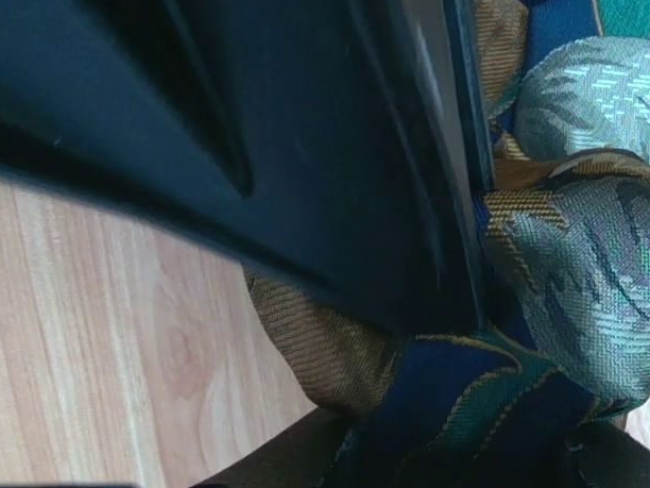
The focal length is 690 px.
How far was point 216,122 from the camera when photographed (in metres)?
0.070

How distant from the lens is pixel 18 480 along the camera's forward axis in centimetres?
20.0

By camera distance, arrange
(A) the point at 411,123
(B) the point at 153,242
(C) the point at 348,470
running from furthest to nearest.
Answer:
(B) the point at 153,242 > (C) the point at 348,470 > (A) the point at 411,123

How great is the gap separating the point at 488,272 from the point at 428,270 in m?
0.015

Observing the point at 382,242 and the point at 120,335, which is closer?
the point at 382,242

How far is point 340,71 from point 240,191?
20 millimetres

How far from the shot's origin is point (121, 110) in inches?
2.76

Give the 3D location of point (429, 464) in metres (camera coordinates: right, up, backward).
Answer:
(0.016, -0.033, -0.101)

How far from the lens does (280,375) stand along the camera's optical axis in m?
0.175

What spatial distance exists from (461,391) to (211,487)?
3.7 centimetres

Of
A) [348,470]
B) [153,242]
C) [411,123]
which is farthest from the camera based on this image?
[153,242]

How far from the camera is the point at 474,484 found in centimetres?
10.1

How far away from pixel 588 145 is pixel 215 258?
95 millimetres

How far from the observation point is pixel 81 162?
0.075m

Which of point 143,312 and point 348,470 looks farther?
point 143,312

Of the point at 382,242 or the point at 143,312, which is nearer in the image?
the point at 382,242

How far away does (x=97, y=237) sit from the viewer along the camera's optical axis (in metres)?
0.181

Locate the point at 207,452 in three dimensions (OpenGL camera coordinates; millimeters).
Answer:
(-29, -54, -184)

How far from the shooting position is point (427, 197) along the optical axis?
2.87 inches

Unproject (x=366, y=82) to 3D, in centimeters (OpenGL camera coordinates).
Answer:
(0.4, 1.4, -6.2)

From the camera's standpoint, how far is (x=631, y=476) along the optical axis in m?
0.075

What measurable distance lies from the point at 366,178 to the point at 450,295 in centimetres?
2.4
